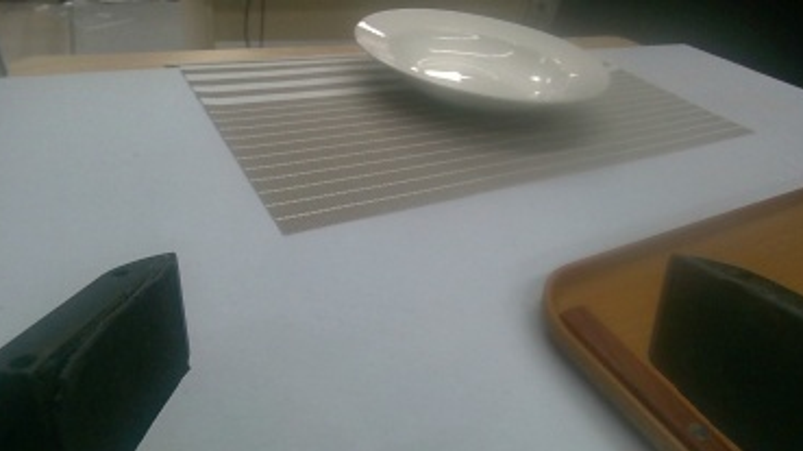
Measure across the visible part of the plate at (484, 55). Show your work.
Actual size ≈ 20.8 cm
Opposite edges: (356, 31), (608, 82)
Size in the image = √((608 − 356)² + (82 − 31)²) = 257 px
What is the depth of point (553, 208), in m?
0.29
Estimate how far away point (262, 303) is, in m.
0.20
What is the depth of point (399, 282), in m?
0.22
